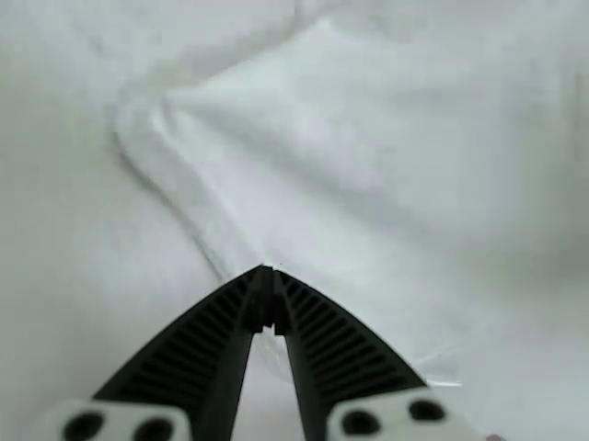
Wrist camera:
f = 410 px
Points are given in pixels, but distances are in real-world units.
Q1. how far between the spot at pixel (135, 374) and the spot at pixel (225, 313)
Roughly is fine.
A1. 3cm

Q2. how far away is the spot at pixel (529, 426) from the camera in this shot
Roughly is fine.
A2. 21cm

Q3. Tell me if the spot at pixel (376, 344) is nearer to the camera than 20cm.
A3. yes

